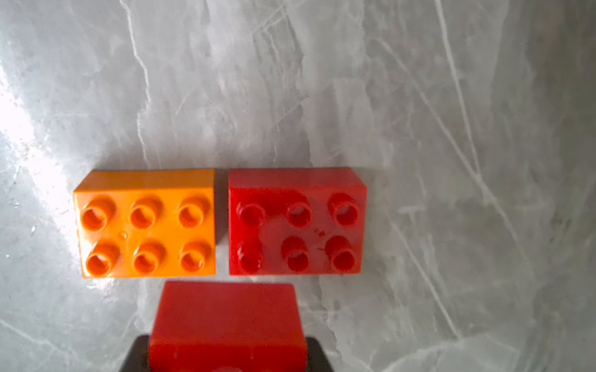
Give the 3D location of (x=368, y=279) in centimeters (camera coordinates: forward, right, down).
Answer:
(18.3, 2.8, 3.5)

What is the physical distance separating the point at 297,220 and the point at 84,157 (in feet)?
0.271

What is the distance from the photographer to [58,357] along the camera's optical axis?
6.71 inches

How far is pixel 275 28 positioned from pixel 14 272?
0.139m

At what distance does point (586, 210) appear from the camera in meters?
0.188

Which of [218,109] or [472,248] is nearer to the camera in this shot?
[218,109]

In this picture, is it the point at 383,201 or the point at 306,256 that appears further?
the point at 383,201

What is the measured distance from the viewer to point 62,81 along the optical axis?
13.0 cm

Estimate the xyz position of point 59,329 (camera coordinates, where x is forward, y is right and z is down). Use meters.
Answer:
(0.166, -0.103, 0.057)

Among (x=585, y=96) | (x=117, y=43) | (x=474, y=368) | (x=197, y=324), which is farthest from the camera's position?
(x=474, y=368)

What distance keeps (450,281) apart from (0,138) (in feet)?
0.622

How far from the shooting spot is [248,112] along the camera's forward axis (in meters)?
0.147

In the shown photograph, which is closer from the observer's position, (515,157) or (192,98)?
(192,98)

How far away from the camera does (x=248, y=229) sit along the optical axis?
0.456ft

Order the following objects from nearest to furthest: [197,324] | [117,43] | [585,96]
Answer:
1. [197,324]
2. [117,43]
3. [585,96]

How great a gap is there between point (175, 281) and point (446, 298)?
0.440 feet

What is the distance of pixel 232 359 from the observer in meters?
0.084

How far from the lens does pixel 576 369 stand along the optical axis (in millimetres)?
219

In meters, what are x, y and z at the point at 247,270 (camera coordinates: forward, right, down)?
(0.147, -0.019, 0.027)

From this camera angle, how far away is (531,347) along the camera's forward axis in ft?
0.689

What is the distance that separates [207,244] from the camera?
14.2 cm

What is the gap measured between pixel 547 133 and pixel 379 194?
67 mm
